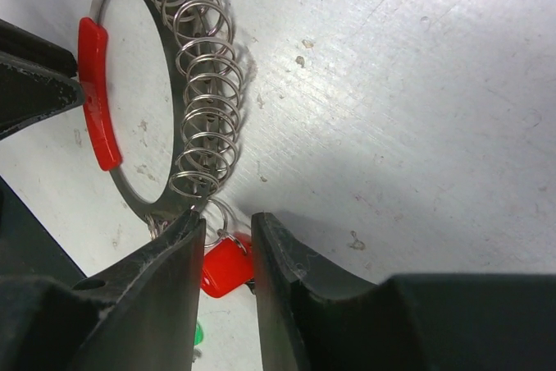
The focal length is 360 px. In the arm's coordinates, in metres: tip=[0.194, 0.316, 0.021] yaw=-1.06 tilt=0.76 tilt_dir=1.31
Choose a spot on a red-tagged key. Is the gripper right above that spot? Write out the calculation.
Red-tagged key: at (227, 266)
Where the gripper would land: (245, 204)
Gap right in the image ≈ -0.003 m
Gap up in the image ≈ -0.028 m
Image right, in the arm's axes = (cos(yaw), sin(yaw)) = (cos(-1.06), sin(-1.06)) = (0.489, -0.872)
Image up, in the arm's axes = (-sin(yaw), cos(yaw)) = (0.872, 0.489)
Move = gap right × image right + gap up × image up = -0.003 × (0.489, -0.872) + (-0.028) × (0.872, 0.489) = (-0.026, -0.011) m
New position = tip + move = (0.194, 0.316) + (-0.026, -0.011) = (0.168, 0.305) m
Distance to move = √((-0.026)² + (-0.011)²) = 0.028 m
Lined up (within 0.02 m)? 0.028 ≥ 0.02, so no
